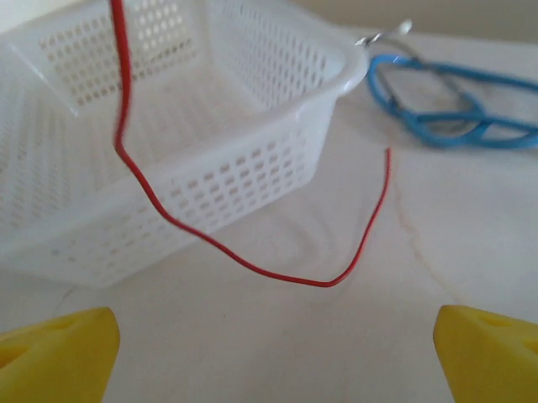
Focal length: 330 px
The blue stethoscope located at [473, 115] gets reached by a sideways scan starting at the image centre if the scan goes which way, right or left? right
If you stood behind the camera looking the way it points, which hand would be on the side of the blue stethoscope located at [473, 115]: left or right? right
